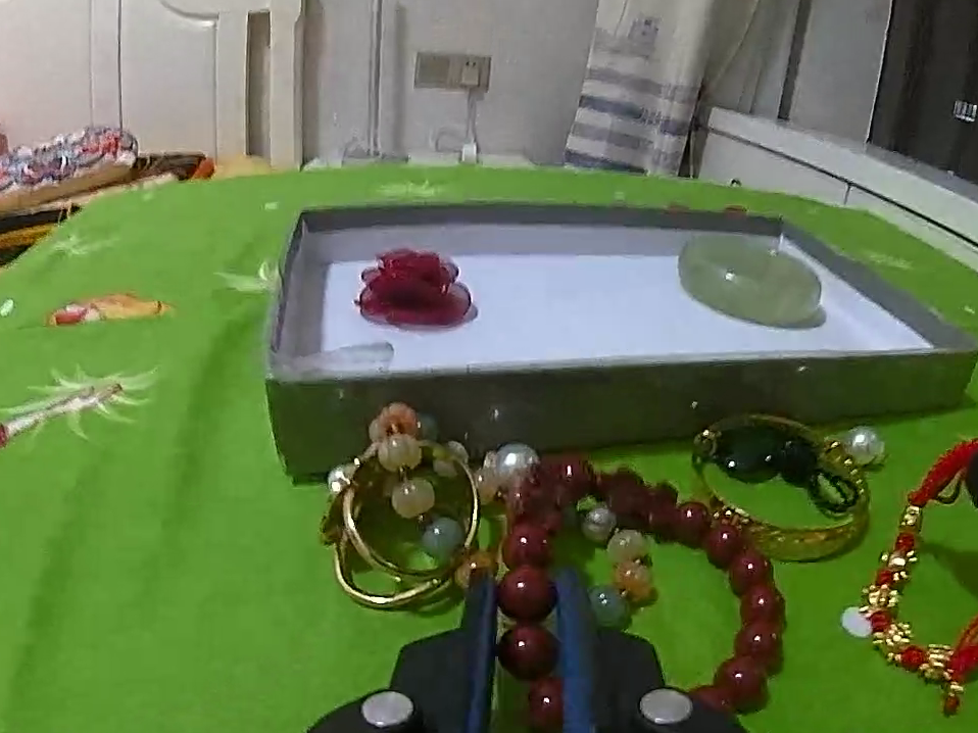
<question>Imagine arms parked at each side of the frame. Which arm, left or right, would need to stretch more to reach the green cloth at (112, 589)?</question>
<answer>right</answer>
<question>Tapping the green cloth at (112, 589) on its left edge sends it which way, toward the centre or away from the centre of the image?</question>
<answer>toward the centre</answer>
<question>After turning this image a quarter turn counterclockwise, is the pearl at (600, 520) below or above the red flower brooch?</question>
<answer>above</answer>
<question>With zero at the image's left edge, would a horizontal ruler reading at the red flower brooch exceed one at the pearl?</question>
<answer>no</answer>
